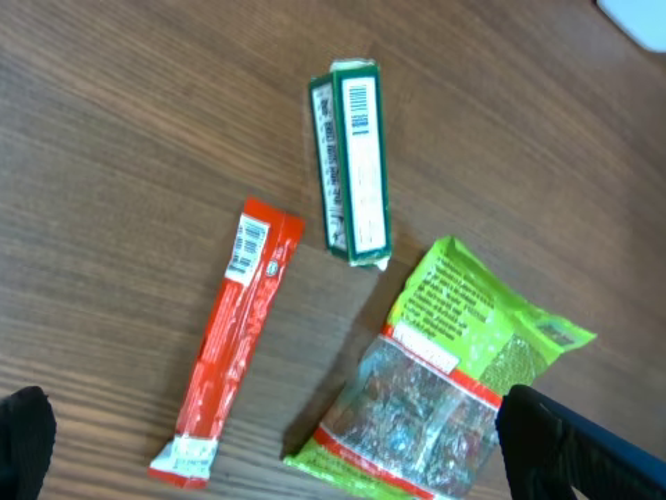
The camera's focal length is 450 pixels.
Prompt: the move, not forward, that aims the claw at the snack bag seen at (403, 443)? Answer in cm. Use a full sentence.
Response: Pointing the fingers straight at the snack bag seen at (403, 443) calls for a shift of 7.5cm to the right and 15.1cm down.

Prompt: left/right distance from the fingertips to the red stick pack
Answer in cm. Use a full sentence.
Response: Centering the tool tip on the red stick pack calls for a sideways translation of 0.5cm to the left.

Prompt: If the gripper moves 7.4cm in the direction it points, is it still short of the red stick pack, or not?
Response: Yes.

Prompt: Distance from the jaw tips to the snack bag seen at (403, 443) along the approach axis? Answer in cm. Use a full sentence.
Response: The along-axis distance from the fingertips to the snack bag seen at (403, 443) works out to 12.2cm.

